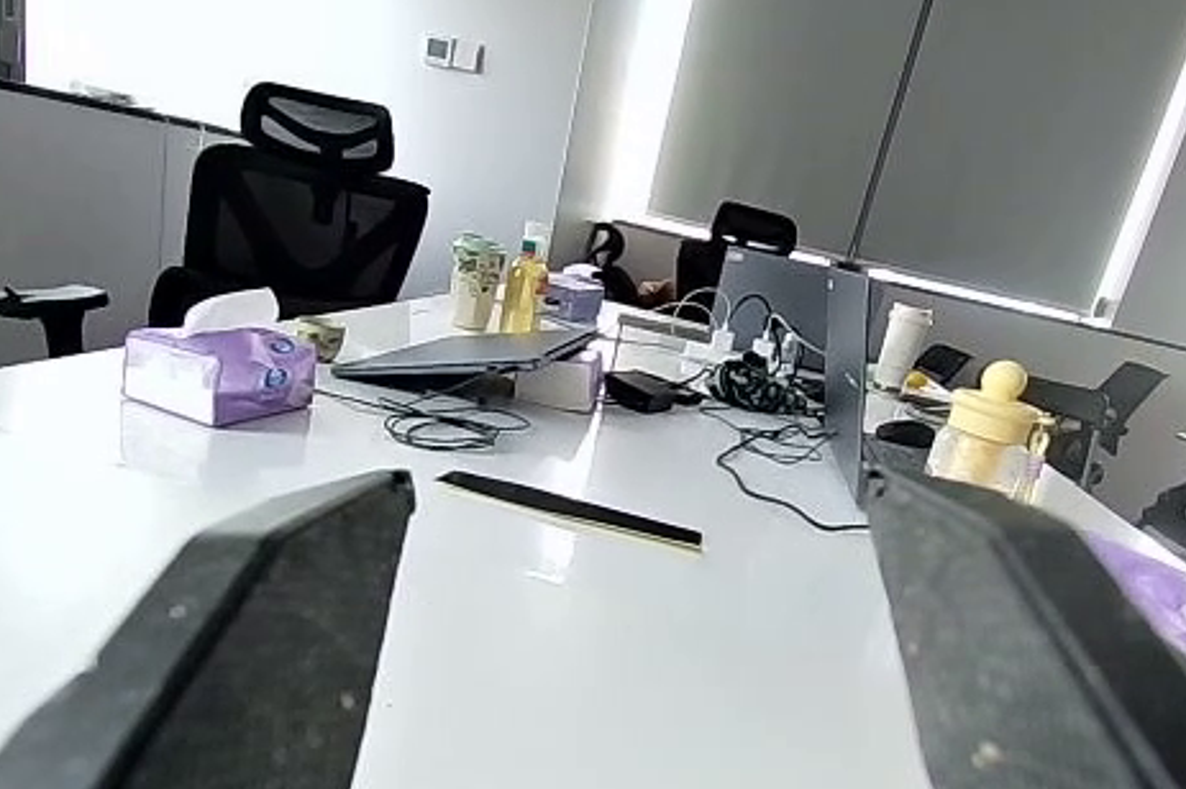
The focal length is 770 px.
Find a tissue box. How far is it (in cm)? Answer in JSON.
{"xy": [203, 375], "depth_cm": 61.6}
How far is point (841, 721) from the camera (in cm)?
42.3
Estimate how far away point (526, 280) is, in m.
1.17
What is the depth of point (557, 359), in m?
0.90
